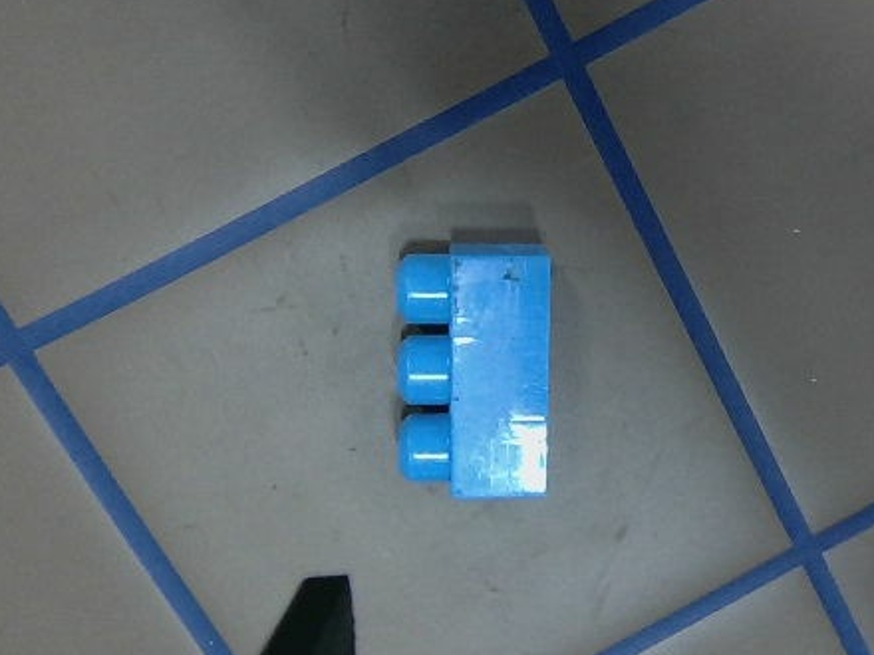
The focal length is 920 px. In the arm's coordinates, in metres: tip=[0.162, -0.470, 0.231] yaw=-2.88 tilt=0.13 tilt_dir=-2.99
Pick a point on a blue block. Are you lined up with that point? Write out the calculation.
Blue block: pixel (485, 368)
Going straight down, the gripper lands at: (541, 353)
Offset right in the image ≈ -0.022 m
Offset up in the image ≈ -0.004 m
Image right, in the arm's axes = (cos(yaw), sin(yaw)) = (cos(-2.88), sin(-2.88)) = (-0.966, -0.259)
Image up, in the arm's axes = (-sin(yaw), cos(yaw)) = (0.259, -0.966)
Move = offset right × image right + offset up × image up = -0.022 × (-0.966, -0.259) + (-0.004) × (0.259, -0.966) = (0.020, 0.010) m
Goal = tip + move = (0.162, -0.470) + (0.020, 0.010) = (0.182, -0.460) m
Distance to move = √(0.020² + 0.010²) = 0.022 m
Lined up (within 0.02 m)? 0.022 ≥ 0.02, so no
